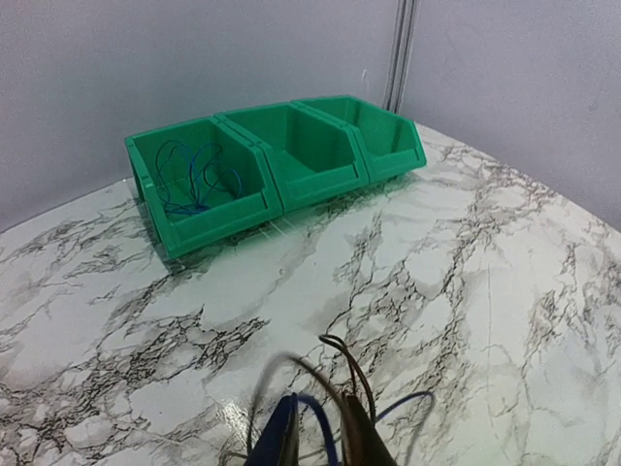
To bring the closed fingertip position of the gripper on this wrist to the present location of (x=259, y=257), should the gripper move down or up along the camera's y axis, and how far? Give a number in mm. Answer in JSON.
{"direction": "up", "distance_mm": 36}

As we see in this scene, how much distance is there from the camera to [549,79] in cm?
46.0

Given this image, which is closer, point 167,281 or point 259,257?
point 167,281

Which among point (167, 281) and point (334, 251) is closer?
point (167, 281)

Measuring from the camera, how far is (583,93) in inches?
16.43

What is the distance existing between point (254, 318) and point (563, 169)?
615mm

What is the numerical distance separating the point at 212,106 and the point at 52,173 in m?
0.269

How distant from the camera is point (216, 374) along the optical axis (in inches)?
8.42

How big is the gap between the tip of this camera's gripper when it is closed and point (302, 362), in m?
0.140

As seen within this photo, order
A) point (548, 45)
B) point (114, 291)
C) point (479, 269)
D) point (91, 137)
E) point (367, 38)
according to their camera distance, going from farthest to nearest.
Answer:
point (367, 38), point (548, 45), point (91, 137), point (479, 269), point (114, 291)

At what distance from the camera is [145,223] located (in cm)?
33.9

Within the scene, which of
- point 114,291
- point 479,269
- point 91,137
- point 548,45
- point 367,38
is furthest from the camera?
point 367,38

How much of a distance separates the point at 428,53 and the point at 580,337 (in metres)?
0.654

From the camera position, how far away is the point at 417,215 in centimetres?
38.9

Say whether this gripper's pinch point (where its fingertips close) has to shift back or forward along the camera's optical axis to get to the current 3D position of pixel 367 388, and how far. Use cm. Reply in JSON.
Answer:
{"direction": "forward", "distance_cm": 12.1}

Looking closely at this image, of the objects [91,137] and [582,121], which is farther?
[582,121]

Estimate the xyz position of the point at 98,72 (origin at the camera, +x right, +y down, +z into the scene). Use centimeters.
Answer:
(-29.1, -22.3, 33.1)

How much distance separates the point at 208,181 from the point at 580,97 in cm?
65.1

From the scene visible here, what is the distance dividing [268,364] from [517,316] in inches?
9.18

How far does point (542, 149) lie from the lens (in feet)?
1.717

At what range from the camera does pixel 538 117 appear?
0.509 metres

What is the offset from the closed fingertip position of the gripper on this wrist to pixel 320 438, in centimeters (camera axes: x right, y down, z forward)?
(0.2, 7.4, 9.1)

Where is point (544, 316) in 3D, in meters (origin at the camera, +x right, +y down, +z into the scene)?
(0.229, 0.077, 0.269)

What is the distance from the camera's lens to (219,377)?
0.213 metres

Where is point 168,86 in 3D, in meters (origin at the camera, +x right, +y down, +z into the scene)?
(-0.218, -0.224, 0.412)

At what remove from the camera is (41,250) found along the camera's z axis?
0.288 meters

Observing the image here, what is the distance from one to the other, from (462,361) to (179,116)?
1.600 feet
